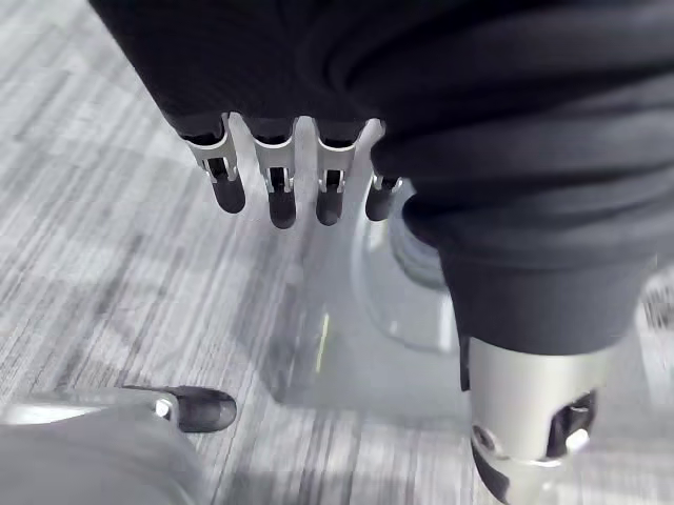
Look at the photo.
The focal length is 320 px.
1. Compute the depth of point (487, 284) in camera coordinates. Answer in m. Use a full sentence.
Point (487, 284) lies at roughly 0.073 metres from the camera.
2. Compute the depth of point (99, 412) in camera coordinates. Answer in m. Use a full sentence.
Point (99, 412) lies at roughly 0.277 metres from the camera.
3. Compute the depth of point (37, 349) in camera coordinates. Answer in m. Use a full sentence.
Point (37, 349) lies at roughly 0.489 metres from the camera.
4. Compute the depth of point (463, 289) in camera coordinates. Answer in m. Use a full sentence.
Point (463, 289) lies at roughly 0.080 metres from the camera.
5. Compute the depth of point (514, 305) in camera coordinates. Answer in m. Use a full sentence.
Point (514, 305) lies at roughly 0.073 metres from the camera.
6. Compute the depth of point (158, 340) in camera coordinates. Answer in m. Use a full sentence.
Point (158, 340) lies at roughly 0.528 metres from the camera.
